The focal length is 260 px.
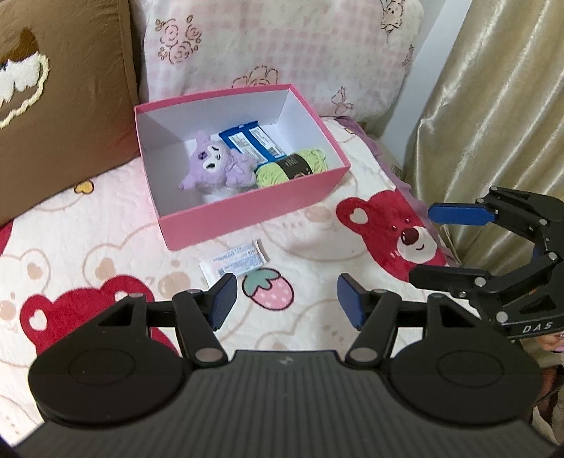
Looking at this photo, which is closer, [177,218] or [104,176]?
[177,218]

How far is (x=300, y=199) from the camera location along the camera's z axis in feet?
1.361

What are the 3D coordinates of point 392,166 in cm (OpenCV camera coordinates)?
(41.5, -19.8, 94.4)

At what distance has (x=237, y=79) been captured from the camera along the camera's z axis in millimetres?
402

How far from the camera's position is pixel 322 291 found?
0.392 m

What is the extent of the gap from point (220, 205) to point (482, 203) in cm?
27.0

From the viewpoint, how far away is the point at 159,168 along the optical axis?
41.1cm

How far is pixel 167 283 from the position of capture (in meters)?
0.337

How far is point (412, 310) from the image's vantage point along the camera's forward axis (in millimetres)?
86

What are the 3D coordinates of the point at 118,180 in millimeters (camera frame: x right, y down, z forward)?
(-280, -63, 378)

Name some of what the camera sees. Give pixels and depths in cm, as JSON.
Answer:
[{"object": "green yarn skein", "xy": [292, 165], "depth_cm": 40.1}, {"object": "pink box", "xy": [246, 215], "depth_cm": 36.9}, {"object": "small white packet", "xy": [235, 262], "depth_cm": 36.0}, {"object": "gold curtain", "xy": [494, 106], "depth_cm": 52.4}, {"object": "purple plush", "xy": [215, 165], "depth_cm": 36.3}, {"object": "blue snack packet", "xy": [253, 141], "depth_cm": 46.9}]

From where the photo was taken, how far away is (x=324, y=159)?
43.2 cm

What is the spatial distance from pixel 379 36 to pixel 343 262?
46.9 cm

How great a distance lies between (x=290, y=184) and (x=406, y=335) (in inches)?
12.53

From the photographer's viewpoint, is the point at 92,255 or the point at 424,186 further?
the point at 424,186

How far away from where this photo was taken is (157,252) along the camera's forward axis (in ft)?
1.151

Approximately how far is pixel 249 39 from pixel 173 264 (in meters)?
0.368

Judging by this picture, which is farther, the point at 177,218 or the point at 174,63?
the point at 174,63
